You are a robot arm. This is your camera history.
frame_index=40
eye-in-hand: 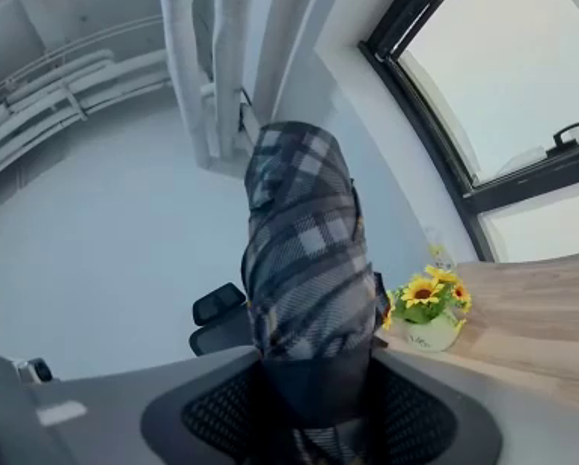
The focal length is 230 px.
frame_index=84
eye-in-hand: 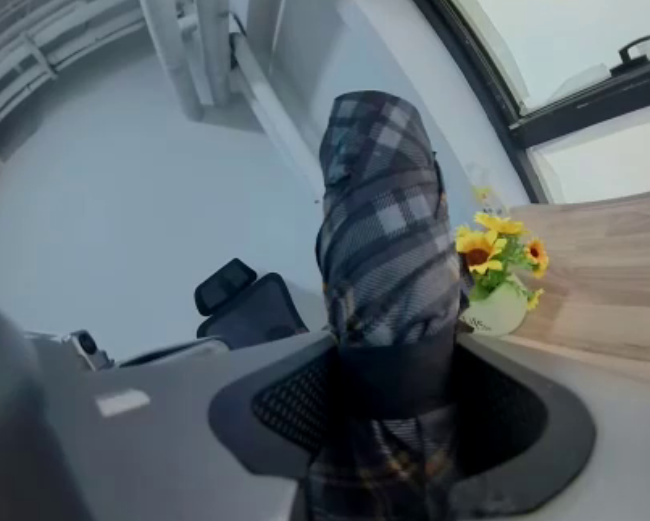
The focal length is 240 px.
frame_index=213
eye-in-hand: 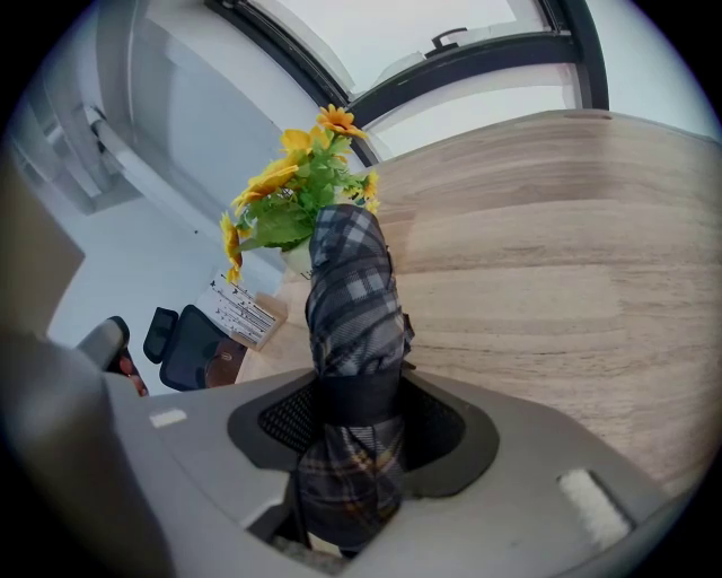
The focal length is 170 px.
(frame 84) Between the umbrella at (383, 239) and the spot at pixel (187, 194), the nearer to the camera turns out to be the umbrella at (383, 239).
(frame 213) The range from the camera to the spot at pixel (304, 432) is 7.6 centimeters.
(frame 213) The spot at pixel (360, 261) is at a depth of 9.7 centimeters.
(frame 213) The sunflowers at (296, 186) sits 14.5 centimeters from the camera.
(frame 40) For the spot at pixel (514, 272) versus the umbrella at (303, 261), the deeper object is the spot at pixel (514, 272).
